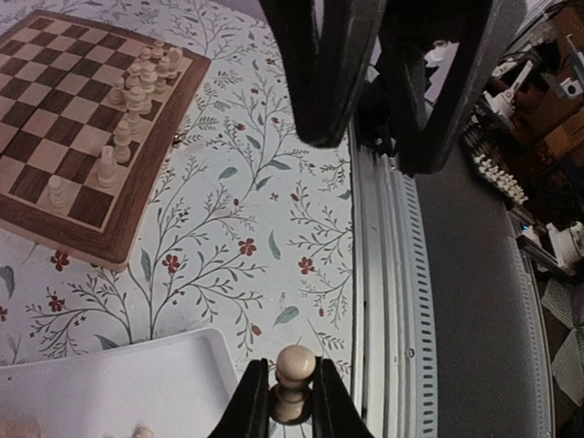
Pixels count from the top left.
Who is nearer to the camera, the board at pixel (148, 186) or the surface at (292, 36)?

surface at (292, 36)

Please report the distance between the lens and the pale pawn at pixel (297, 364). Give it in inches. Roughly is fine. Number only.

3

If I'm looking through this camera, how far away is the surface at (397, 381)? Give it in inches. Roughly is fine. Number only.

11

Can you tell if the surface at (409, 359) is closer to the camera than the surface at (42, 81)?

no

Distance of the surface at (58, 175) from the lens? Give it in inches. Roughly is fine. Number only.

8

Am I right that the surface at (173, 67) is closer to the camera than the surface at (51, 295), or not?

no

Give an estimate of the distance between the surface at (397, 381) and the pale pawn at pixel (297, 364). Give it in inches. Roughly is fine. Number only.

11

